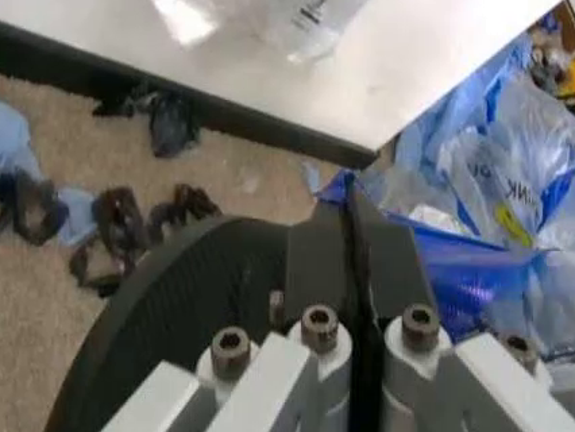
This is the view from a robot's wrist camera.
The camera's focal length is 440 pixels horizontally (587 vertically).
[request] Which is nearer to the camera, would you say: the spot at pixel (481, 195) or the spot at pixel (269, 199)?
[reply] The spot at pixel (269, 199)
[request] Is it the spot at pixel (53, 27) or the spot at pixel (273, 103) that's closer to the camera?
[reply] The spot at pixel (53, 27)
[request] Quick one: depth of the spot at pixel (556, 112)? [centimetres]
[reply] Approximately 108.7 centimeters
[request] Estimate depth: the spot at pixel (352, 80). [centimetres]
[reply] Approximately 66.9 centimeters
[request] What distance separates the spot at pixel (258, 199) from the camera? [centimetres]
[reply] Approximately 67.4 centimeters
